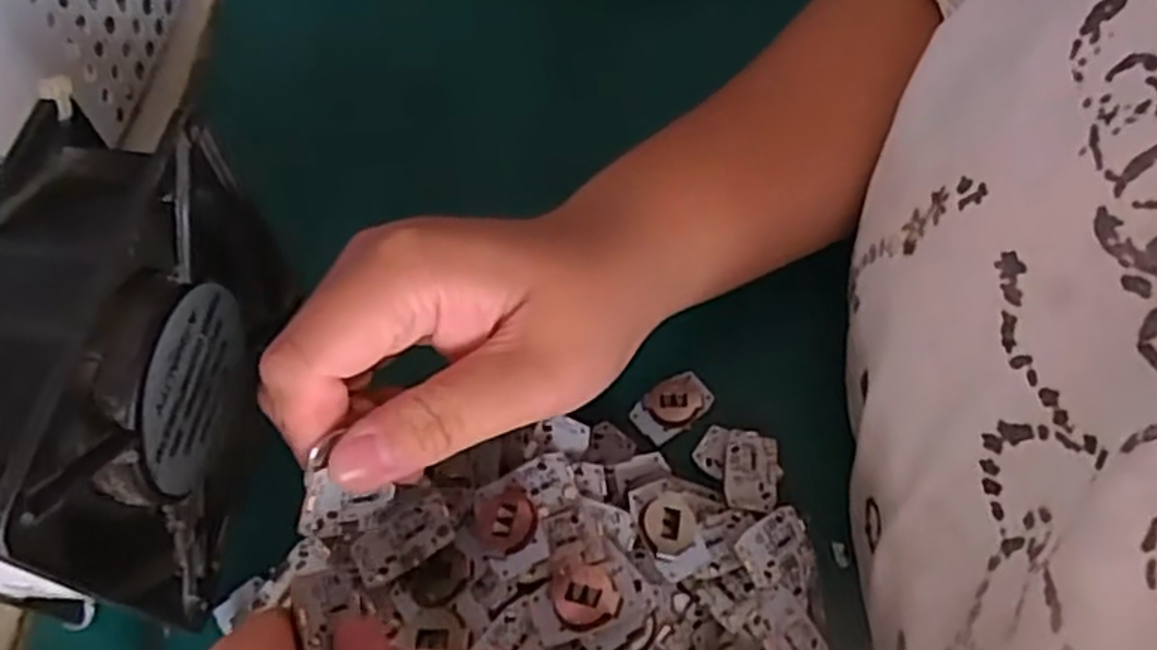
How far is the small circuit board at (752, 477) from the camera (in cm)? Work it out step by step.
Edges: (752, 431), (752, 512)
Actual size: about 2.8 cm
Size in the image = 512 - 431 = 81 px
Focal length: about 880 px
Depth = focal length * actual size / size in the image = 880 * 2.8 / 81 = 30.4 cm
